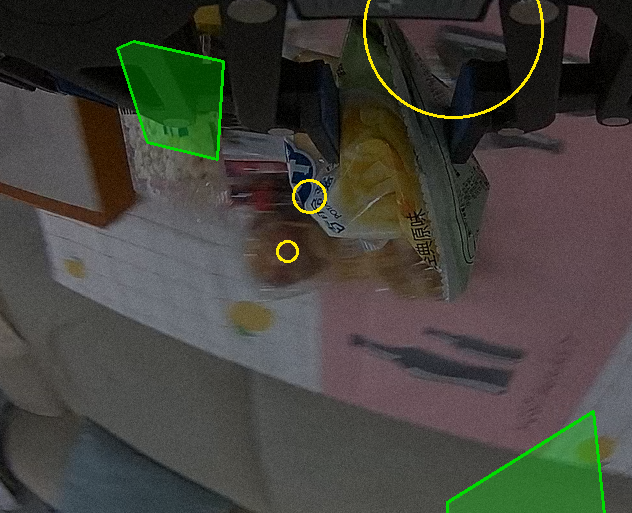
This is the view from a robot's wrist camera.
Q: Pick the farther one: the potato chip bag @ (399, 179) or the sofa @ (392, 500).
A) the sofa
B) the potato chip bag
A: A) the sofa
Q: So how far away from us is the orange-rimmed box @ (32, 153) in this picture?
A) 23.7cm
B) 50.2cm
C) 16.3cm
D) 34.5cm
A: B) 50.2cm
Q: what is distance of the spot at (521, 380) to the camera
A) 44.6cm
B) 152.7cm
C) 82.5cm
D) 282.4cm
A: A) 44.6cm
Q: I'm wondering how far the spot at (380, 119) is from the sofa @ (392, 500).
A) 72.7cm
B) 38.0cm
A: A) 72.7cm
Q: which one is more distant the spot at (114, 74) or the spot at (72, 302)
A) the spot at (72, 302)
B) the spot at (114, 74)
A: A) the spot at (72, 302)
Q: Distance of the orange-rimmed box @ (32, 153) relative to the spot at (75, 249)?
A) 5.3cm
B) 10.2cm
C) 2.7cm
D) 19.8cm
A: D) 19.8cm
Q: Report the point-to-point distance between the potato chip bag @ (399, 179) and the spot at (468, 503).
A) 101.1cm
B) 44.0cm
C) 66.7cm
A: C) 66.7cm
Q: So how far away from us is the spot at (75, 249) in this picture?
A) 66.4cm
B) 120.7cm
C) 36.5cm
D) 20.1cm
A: A) 66.4cm
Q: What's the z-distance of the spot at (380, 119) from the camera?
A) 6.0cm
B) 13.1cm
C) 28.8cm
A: B) 13.1cm
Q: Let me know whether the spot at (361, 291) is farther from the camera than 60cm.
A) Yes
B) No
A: B) No
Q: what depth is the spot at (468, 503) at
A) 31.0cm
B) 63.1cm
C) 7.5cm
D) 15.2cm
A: B) 63.1cm
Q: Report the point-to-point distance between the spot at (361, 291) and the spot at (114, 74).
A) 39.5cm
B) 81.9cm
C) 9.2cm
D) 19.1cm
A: A) 39.5cm
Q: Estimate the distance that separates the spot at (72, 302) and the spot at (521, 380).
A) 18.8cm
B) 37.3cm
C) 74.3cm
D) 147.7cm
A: C) 74.3cm
